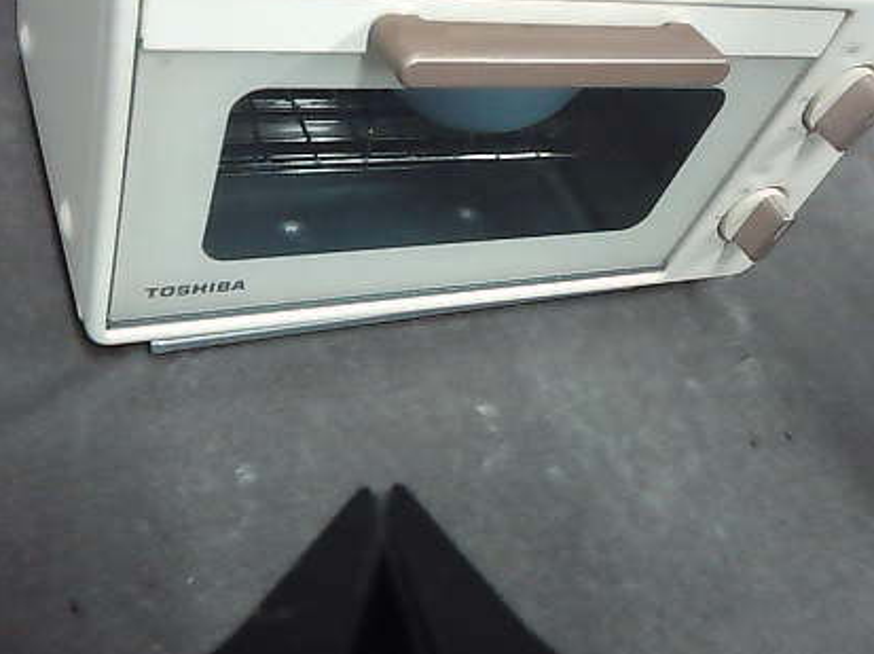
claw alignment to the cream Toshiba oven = Left by 0.1 centimetres / up by 3.4 centimetres
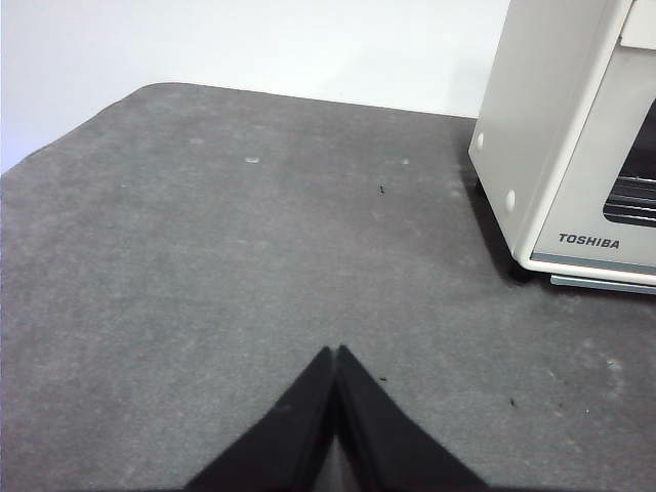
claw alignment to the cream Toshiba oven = Right by 13.9 centimetres / up by 2.8 centimetres
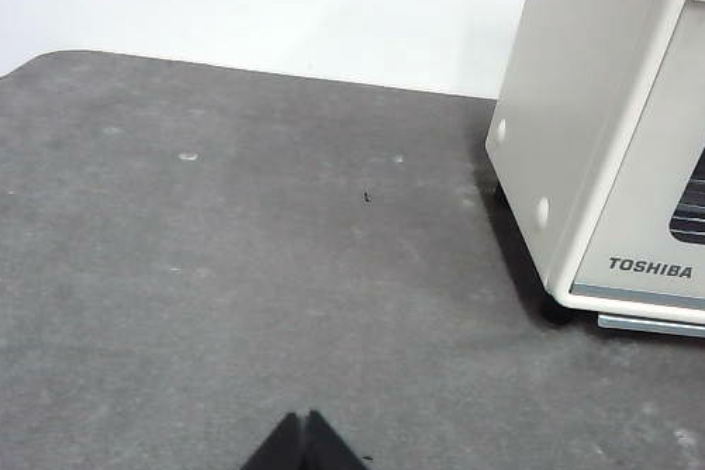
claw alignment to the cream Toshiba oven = Right by 13.8 centimetres / up by 2.5 centimetres
